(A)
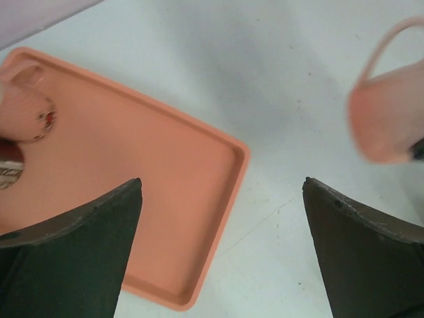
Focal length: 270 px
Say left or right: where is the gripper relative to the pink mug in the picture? right
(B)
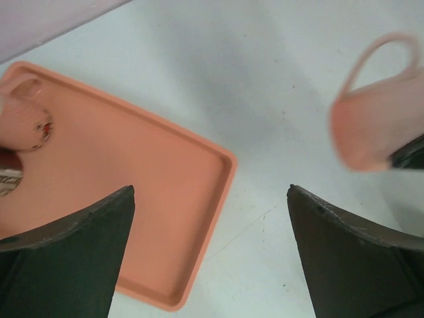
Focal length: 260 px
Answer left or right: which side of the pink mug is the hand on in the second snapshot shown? right
